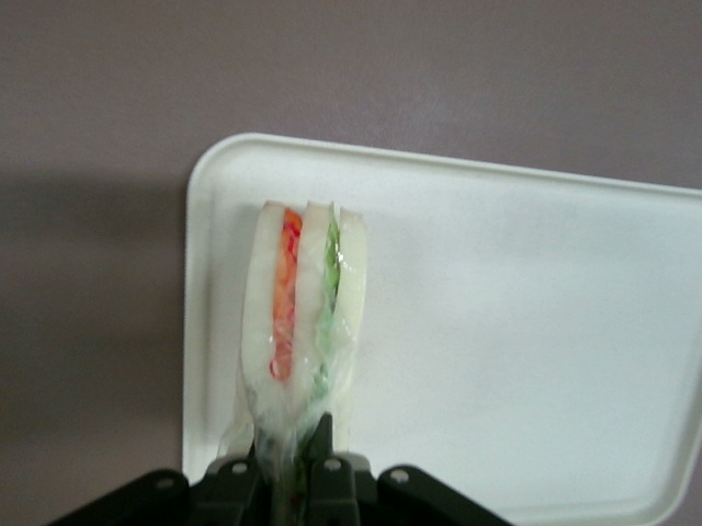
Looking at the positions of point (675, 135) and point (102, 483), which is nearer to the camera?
point (102, 483)

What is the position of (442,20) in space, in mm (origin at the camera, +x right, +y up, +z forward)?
(50, 140, 238)

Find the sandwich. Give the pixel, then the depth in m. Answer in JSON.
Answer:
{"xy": [302, 318], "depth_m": 0.168}

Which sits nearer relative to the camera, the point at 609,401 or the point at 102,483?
the point at 102,483

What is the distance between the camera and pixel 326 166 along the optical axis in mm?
241

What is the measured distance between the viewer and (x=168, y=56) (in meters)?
0.21

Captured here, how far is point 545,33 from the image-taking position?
0.827 feet

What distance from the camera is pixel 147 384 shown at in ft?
0.81

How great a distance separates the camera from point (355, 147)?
0.788ft

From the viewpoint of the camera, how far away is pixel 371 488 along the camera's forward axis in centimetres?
11.1

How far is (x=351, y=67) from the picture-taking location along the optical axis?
9.17 inches

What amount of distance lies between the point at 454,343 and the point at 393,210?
0.10 m

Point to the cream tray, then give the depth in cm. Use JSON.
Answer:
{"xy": [516, 351], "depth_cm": 29.5}

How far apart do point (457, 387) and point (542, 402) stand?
7.1 centimetres

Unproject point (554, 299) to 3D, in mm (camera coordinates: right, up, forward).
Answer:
(138, -22, 293)

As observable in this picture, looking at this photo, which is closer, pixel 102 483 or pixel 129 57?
pixel 129 57

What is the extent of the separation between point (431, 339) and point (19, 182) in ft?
0.80

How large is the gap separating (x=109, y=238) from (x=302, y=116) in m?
0.12

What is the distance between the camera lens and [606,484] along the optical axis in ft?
1.12
